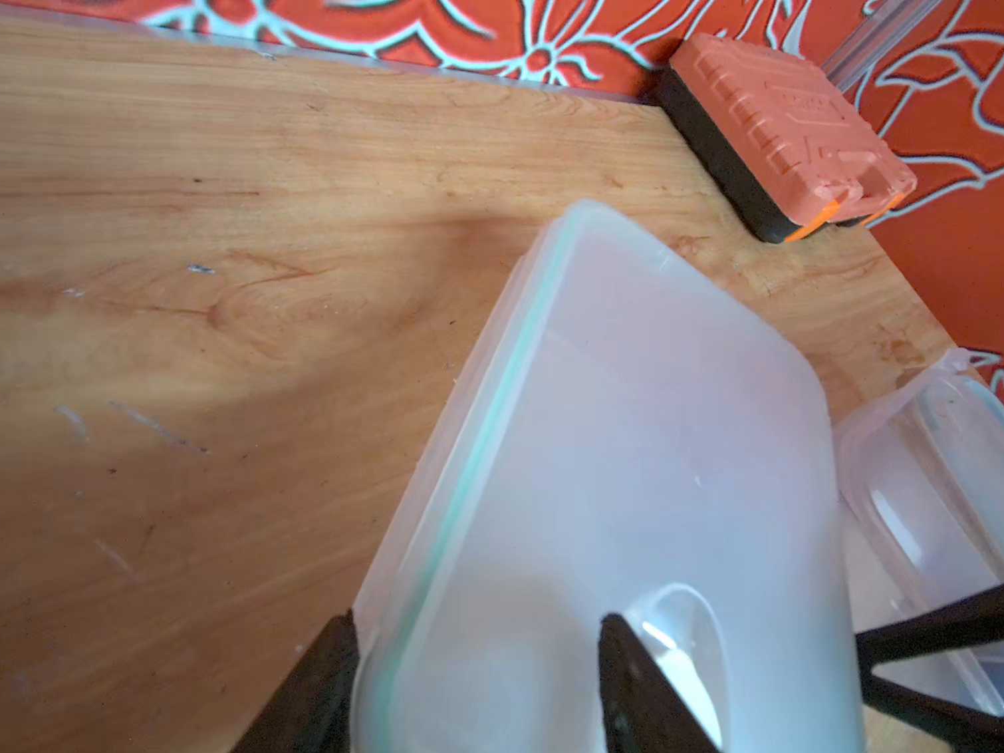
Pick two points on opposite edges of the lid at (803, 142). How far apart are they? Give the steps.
Real span: about 23.6 cm
Edge pixels: (706, 33), (871, 219)
Span in pixels = sqrt((871 - 706)^2 + (219 - 33)^2) = 249 px
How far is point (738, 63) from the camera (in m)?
0.409
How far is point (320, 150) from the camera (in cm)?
23.6
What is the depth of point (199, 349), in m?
0.169
